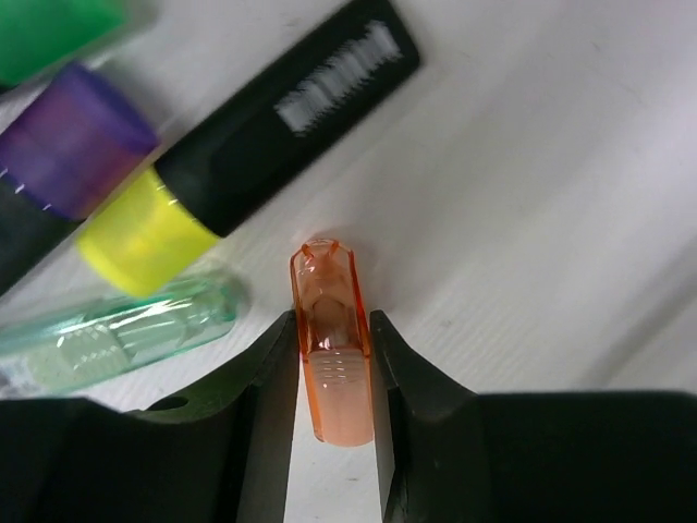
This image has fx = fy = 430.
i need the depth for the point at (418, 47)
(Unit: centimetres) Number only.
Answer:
11.5
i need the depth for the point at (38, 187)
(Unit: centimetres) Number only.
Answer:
10.7
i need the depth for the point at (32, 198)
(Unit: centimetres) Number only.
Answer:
10.8
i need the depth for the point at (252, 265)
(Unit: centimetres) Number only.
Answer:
13.9
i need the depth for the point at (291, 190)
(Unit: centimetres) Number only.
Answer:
13.0
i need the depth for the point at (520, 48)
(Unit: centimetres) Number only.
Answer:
11.9
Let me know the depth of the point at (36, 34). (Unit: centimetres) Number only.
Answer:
9.5
